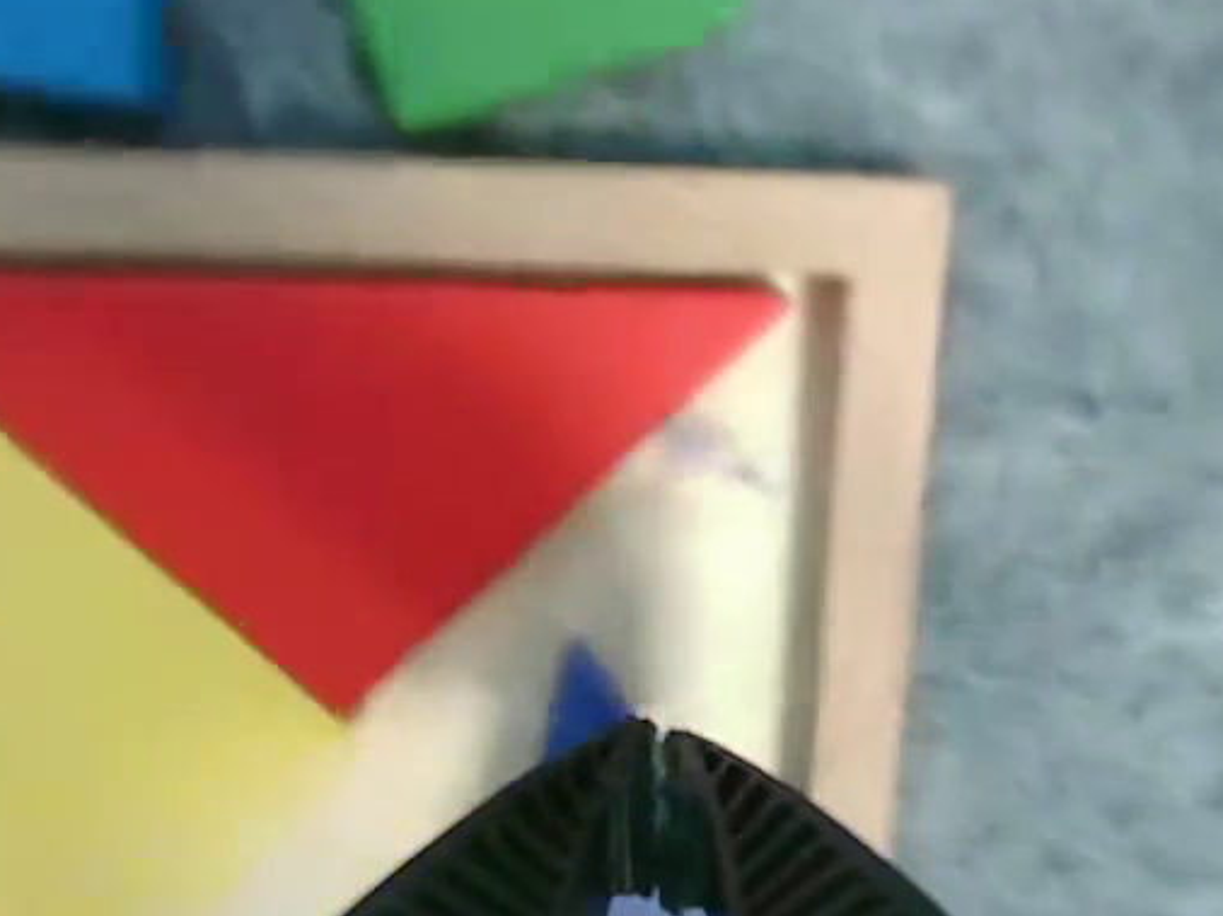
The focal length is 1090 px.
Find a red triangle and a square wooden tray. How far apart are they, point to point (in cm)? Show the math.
Red triangle: at (329, 453), depth ≈ 11.5 cm
Square wooden tray: at (856, 247), depth ≈ 10.7 cm
Difference across the image ≈ 5.8 cm
Depth difference = 11.5 - 10.7 = 0.8 cm
Distance = sqrt(difference across the image^2 + depth difference^2) = sqrt(5.8^2 + 0.8^2) = 5.9 cm
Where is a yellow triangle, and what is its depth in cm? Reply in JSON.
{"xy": [126, 752], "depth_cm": 12.8}
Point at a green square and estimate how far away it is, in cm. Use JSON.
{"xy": [465, 42], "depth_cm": 10.3}
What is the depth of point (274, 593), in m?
0.121
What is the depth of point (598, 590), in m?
0.127
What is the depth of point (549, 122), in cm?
11.4
